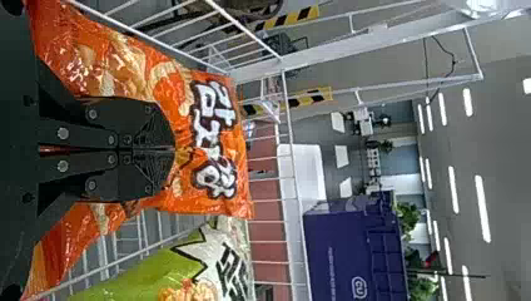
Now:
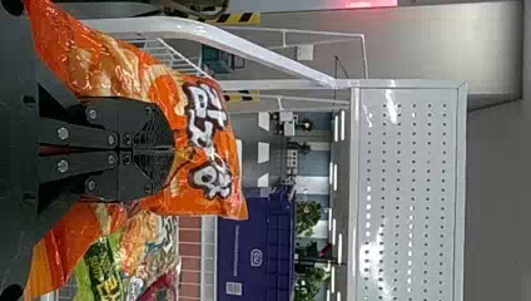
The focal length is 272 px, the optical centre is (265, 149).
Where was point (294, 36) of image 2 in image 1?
[363, 18]
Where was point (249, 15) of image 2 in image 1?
[308, 11]
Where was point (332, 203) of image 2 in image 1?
[429, 203]
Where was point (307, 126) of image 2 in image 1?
[386, 121]
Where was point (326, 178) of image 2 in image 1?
[416, 176]
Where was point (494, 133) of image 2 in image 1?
out of view
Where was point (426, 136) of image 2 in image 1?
out of view
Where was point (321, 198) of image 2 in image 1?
[414, 199]
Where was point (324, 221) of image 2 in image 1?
[423, 224]
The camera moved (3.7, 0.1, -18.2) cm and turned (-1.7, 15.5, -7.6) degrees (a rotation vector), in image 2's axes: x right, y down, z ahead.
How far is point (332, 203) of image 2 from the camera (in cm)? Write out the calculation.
Match in image 1: (429, 203)
Lens distortion: small
Without the rotation = (429, 203) rotated by (1.7, -15.5, 7.6) degrees = (334, 204)
Parallax in x = 334 − 332 = 2 px, too small to triangulate
Depth by eye ≈ 887.8 cm
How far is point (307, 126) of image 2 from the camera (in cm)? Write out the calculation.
Match in image 1: (386, 121)
Lens distortion: small
Without the rotation = (386, 121) rotated by (1.7, -15.5, 7.6) degrees = (309, 126)
Parallax in x = 309 − 307 = 2 px, too small to triangulate
Depth by eye ≈ 893.2 cm
